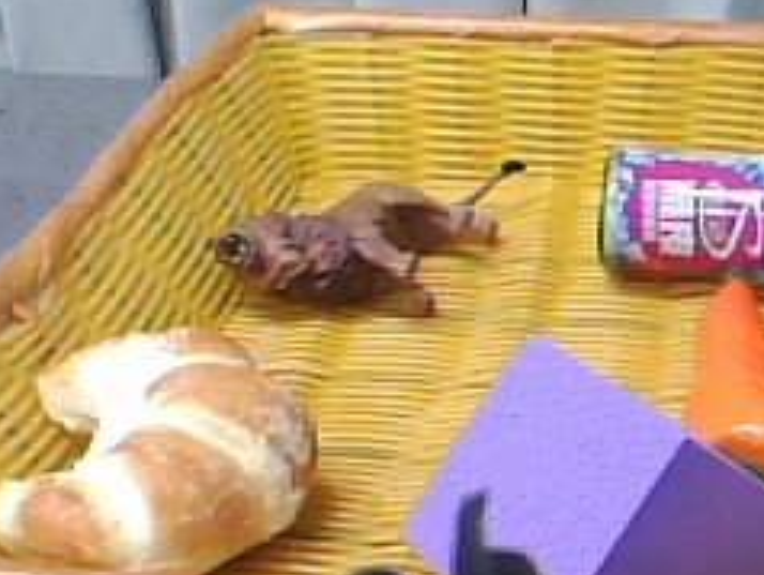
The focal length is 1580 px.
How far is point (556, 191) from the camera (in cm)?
65.5
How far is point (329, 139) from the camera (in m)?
0.675
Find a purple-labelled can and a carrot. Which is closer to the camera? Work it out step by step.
Purple-labelled can: at (685, 210), depth ≈ 55.5 cm
Carrot: at (749, 409), depth ≈ 43.5 cm
Compare the depths: 43.5 < 55.5
Closer to the camera: carrot
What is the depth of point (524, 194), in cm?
65.3
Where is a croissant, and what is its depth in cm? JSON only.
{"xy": [200, 467], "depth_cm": 40.9}
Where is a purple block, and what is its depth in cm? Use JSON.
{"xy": [650, 531], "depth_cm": 34.2}
